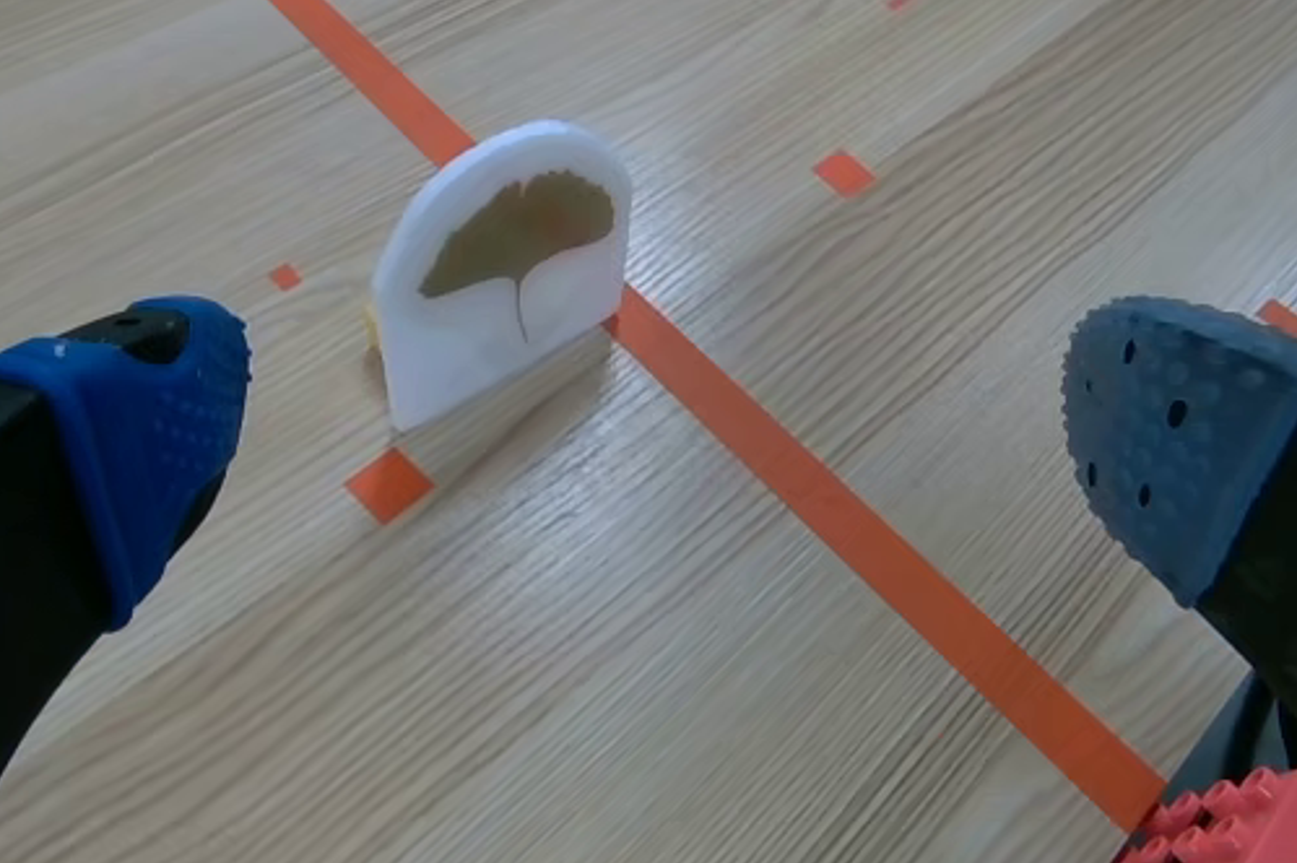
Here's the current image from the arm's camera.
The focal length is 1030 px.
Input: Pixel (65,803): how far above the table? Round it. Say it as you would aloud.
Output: zero centimetres
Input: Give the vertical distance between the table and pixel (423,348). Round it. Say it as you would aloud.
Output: four centimetres
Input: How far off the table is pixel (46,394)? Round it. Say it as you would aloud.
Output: twenty-two centimetres
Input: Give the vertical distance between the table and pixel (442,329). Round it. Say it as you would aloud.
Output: four centimetres
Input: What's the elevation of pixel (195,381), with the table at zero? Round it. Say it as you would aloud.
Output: twenty centimetres
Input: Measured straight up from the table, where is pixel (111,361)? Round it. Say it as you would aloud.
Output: twenty-one centimetres
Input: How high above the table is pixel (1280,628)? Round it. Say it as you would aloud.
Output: twenty-one centimetres
